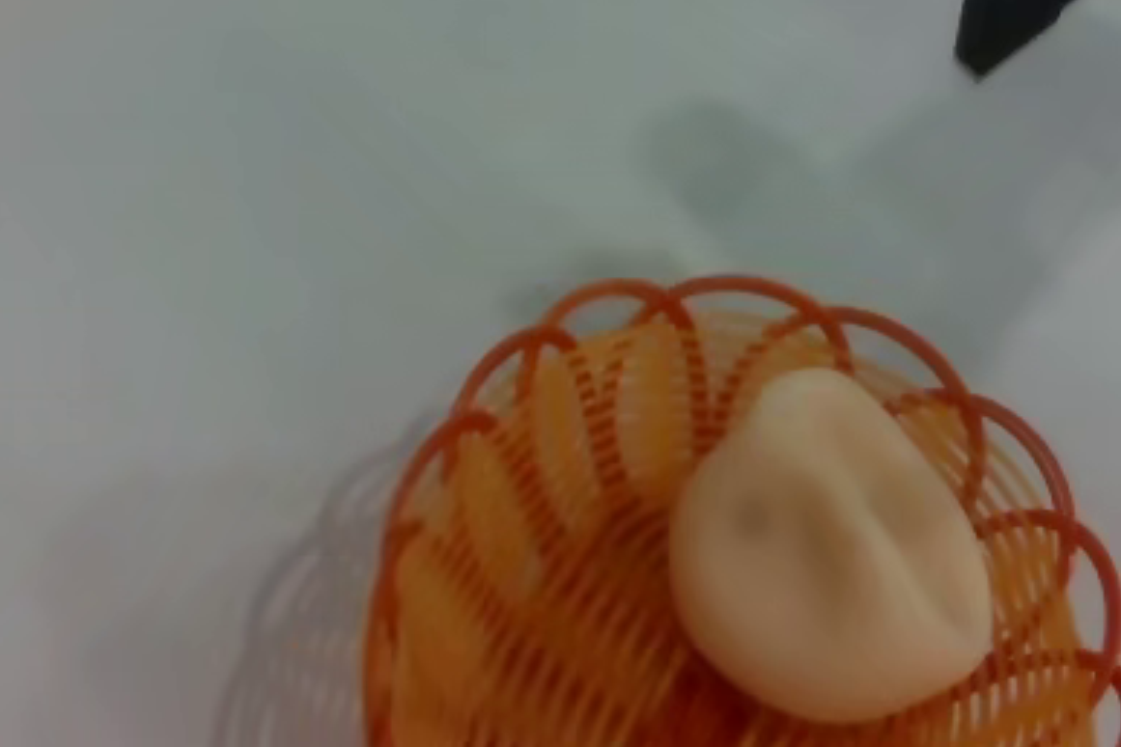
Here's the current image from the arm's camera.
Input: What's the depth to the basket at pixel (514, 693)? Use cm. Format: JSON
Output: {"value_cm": 32.4}
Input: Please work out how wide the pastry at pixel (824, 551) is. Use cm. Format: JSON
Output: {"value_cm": 5.9}
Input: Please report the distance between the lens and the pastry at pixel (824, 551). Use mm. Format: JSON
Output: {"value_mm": 322}
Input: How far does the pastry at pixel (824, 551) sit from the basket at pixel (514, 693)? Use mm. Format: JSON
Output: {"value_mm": 62}
